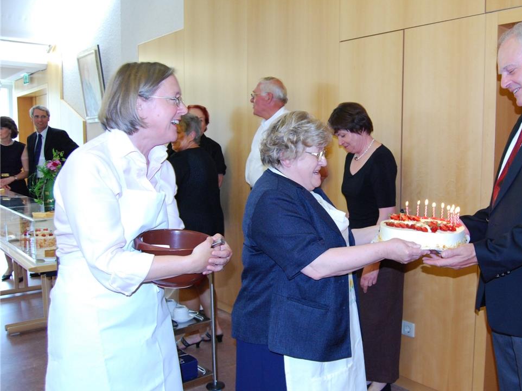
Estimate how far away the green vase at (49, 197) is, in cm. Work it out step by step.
Opposite edges: (49, 180), (49, 211)
Actual size ≈ 26.9 cm
Size in the image = 211 − 180 = 31 px
Focal length ≈ 490 px
Distance = focal length × actual size ÷ size in the image = 490 × 26.9 ÷ 31 = 425.2 cm
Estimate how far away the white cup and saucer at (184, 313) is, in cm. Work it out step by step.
Opposite edges: (172, 308), (193, 318)
Actual size ≈ 14.6 cm
Size in the image = √((193 − 172)² + (318 − 308)²) = 23 px
Distance = focal length × actual size ÷ size in the image = 490 × 14.6 ÷ 23 = 311.0 cm
